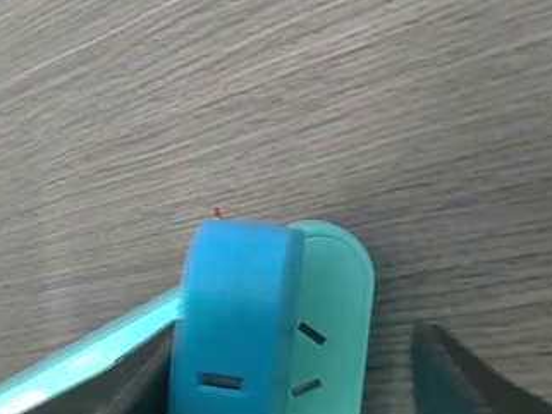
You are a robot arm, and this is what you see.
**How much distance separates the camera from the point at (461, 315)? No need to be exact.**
The point at (461, 315) is at a depth of 171 millimeters.

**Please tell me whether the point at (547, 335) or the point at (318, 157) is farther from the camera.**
Of the point at (547, 335) and the point at (318, 157), the one farther from the camera is the point at (318, 157).

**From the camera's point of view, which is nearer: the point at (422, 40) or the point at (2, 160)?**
From the camera's viewpoint, the closer of the point at (422, 40) and the point at (2, 160) is the point at (422, 40).

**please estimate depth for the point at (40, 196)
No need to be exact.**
As far as I can tell, the point at (40, 196) is 284 millimeters from the camera.

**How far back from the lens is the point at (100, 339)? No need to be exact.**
The range from the camera to the point at (100, 339) is 160 millimeters.

